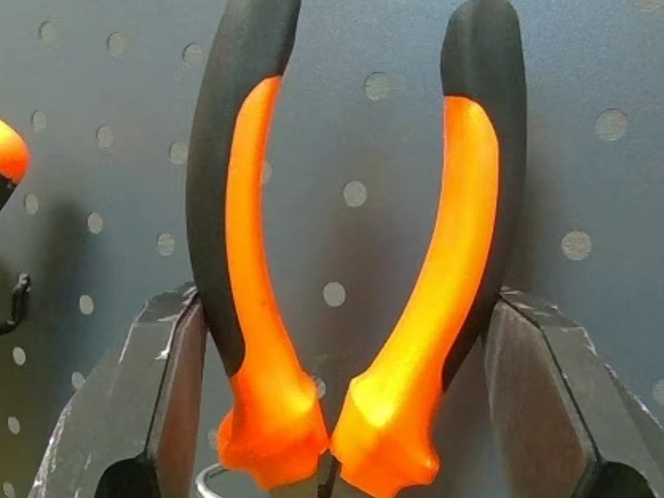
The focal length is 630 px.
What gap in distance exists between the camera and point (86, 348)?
0.19 m

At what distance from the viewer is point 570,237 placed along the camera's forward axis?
13.6 cm

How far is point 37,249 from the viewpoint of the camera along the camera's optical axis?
0.19 metres

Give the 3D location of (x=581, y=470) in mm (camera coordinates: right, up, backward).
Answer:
(35, -31, -89)

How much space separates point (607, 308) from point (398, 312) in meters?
0.04

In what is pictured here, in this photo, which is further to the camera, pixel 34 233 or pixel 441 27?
pixel 34 233

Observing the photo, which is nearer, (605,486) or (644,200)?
(605,486)

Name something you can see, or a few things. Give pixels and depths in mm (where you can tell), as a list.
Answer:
- wire hook (211,494)
- pliers (466,192): 122 mm

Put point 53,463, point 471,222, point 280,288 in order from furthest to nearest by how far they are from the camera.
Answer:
point 280,288, point 471,222, point 53,463

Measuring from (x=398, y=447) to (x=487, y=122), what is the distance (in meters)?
0.07

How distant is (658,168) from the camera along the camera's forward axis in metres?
0.13

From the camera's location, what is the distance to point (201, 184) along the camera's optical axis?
0.386 feet

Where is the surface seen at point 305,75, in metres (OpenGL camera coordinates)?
(-0.007, 0.042, -0.154)

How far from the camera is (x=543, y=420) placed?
104 millimetres

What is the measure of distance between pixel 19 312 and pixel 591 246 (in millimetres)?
166

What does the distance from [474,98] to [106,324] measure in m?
0.12

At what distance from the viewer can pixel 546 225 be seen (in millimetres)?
137

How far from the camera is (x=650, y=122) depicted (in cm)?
12.9
